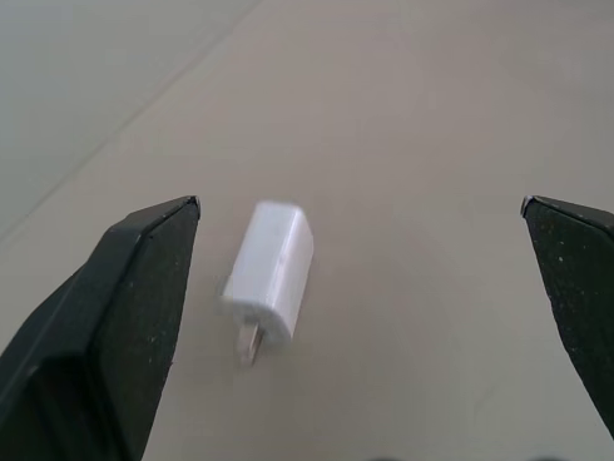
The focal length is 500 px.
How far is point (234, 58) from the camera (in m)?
0.330
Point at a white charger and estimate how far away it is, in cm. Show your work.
Position in the image: (265, 288)
Endpoints: (246, 364), (285, 204)
Size in the image = √((285 − 246)² + (364 − 204)²) = 165 px
True size ≈ 6.5 cm
Depth = focal length × true size / size in the image = 500 × 6.5 / 165 = 19.7 cm
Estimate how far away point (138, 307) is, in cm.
7.0
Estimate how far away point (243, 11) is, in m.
0.362
